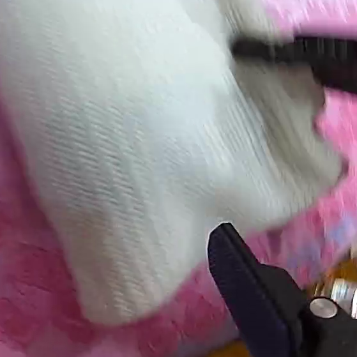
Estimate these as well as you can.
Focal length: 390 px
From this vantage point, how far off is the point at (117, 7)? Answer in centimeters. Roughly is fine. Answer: Roughly 20 cm
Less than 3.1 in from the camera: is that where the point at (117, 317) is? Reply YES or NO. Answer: NO
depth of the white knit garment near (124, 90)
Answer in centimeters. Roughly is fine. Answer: Roughly 19 cm
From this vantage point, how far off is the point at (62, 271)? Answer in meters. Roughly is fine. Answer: Roughly 0.22 m
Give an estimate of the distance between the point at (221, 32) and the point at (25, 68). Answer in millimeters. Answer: Roughly 138 mm
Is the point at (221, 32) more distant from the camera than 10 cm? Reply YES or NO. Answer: YES
